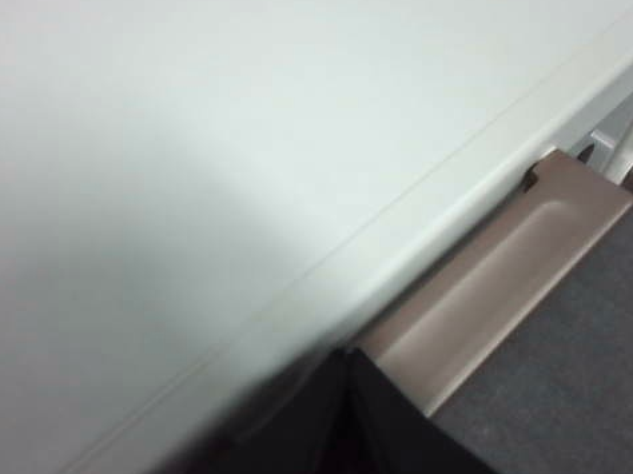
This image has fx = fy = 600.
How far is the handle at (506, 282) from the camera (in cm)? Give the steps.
Physical size ~ 2.5 cm
Endpoints: (464, 240), (532, 308)
Size in pixels = sqrt((532 - 464)**2 + (308 - 240)**2) = 96 px
Depth = focal length * physical size / size in pixels = 600 * 2.5 / 96 = 15.6 cm
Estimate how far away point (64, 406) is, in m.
0.12
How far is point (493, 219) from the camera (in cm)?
16.8
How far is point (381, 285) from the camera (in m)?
0.14
